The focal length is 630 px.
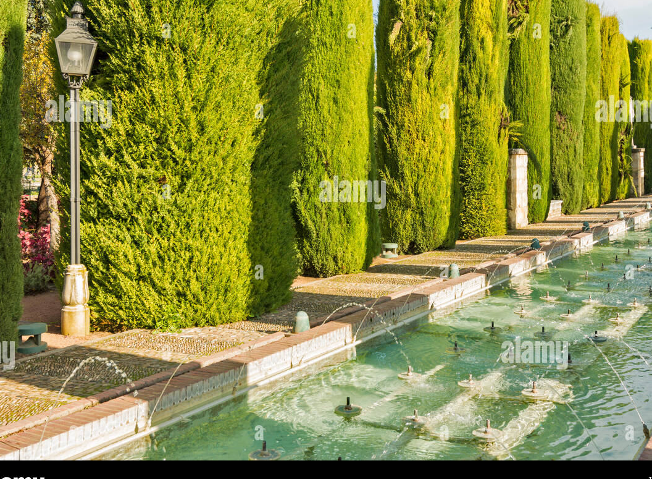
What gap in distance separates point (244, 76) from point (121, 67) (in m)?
1.49

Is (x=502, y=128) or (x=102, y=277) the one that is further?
(x=502, y=128)

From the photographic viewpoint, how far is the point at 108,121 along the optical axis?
768 cm

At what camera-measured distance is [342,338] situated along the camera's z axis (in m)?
7.54

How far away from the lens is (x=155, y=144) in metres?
7.70

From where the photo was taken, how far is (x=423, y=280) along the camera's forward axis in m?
10.8

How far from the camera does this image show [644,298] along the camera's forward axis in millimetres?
9918

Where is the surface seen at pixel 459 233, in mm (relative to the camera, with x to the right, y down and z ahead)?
(3618, -151, 16943)

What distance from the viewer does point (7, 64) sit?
21.7ft

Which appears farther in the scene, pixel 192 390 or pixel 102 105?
pixel 102 105

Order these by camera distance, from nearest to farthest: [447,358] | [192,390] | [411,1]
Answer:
[192,390] < [447,358] < [411,1]

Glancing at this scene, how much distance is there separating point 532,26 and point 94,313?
54.6ft

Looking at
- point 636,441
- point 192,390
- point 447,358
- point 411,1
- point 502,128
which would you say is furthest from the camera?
point 502,128

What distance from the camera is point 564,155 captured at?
2280cm

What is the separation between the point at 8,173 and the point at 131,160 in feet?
4.56

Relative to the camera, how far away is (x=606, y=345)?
7.40 metres

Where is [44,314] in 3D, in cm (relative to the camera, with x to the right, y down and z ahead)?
(-390, 103, 892)

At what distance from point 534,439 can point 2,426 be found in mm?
3992

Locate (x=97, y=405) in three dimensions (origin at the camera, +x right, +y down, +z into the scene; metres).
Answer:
(-1.82, 1.32, 5.15)

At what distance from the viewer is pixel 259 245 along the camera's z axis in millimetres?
8670

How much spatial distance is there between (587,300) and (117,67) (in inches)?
302

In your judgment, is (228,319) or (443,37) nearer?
(228,319)

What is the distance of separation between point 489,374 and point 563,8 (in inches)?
781
